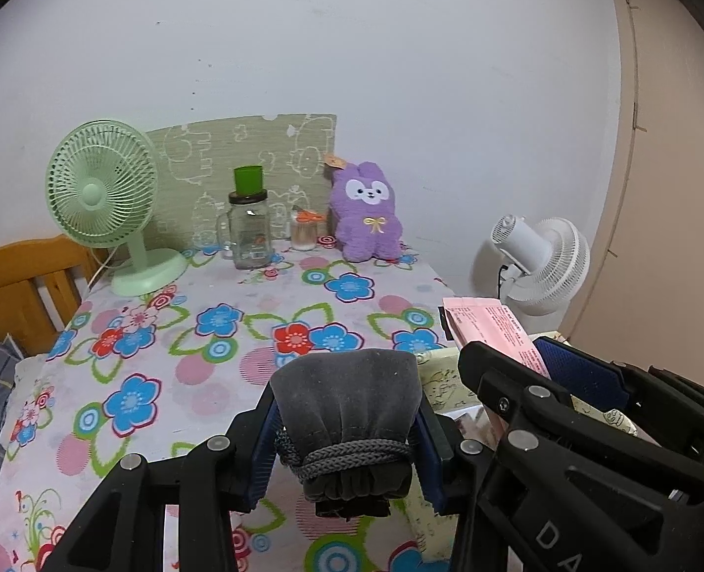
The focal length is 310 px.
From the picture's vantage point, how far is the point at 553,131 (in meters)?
0.71

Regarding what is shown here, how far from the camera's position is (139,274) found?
48.2 centimetres

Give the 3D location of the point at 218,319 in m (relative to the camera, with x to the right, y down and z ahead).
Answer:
(-0.197, 0.048, 0.420)

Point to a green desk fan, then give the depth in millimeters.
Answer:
[102,195], 323 millimeters

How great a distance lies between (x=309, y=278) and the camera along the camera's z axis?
0.53 metres

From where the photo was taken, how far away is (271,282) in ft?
1.69

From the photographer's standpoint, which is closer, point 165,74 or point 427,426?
point 427,426

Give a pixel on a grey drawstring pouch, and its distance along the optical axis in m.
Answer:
(347, 407), 0.086 m

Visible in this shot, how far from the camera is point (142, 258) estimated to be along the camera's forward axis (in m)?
0.49

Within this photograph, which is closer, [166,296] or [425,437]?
[425,437]

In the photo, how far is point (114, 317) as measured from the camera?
401mm

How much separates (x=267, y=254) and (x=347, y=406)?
0.50m

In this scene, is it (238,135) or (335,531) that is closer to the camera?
(335,531)

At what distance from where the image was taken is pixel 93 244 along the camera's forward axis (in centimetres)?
37.3

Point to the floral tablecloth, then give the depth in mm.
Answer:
(166, 338), 375 mm

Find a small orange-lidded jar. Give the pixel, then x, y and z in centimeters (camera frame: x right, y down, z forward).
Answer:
[305,232], at (-9.6, -11.1, 61.5)

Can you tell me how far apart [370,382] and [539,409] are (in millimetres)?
52

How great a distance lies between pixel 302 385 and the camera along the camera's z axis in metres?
0.10

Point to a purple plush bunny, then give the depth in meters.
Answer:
(369, 214), 0.584 meters

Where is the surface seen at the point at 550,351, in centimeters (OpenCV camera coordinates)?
(9.2, 2.8, 11.6)

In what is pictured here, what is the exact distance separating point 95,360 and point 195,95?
528 mm

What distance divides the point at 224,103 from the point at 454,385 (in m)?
0.64
